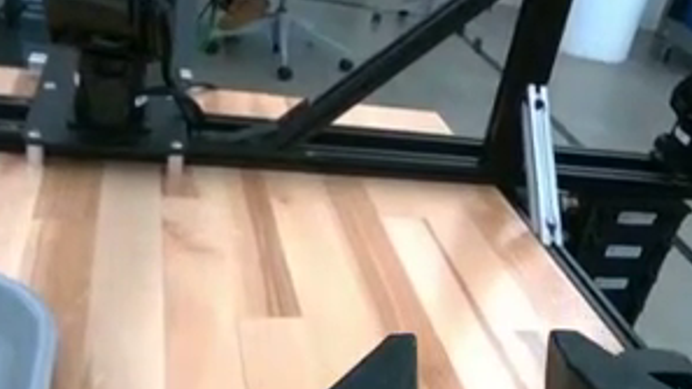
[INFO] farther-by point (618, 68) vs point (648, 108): 72.2 cm
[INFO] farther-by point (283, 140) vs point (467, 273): 10.2 cm
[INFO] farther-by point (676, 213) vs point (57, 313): 34.8 cm
